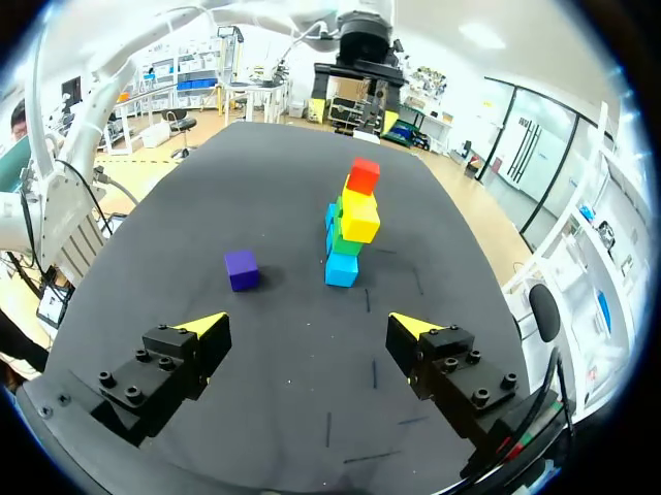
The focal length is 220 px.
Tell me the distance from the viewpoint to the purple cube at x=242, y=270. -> 20.7 centimetres.
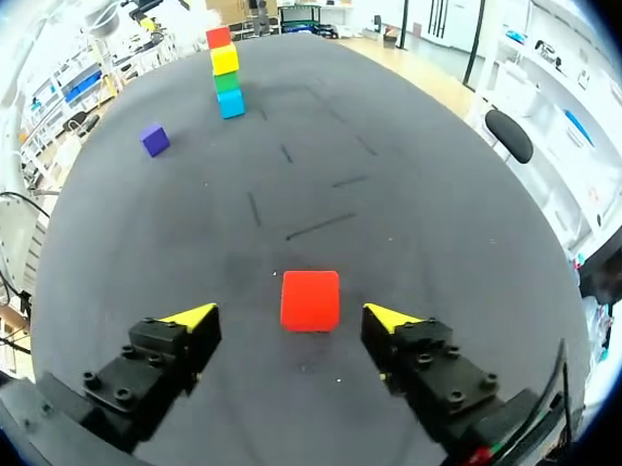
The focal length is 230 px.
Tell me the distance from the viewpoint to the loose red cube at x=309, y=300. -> 11.5 centimetres.
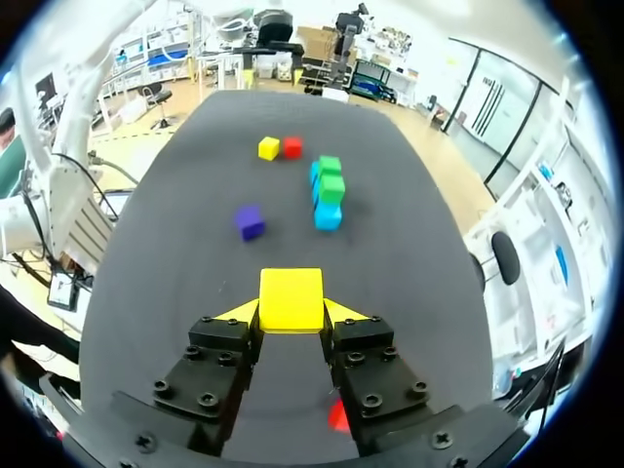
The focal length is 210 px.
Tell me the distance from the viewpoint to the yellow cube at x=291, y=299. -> 9.0 centimetres.
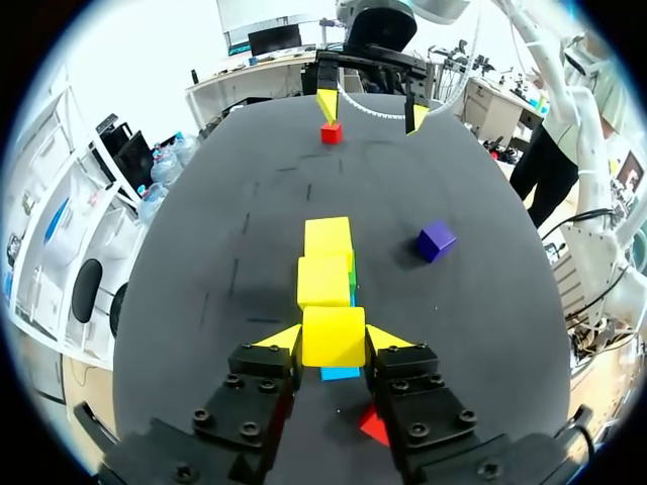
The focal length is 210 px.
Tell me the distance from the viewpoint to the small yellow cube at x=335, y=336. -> 9.5 centimetres.
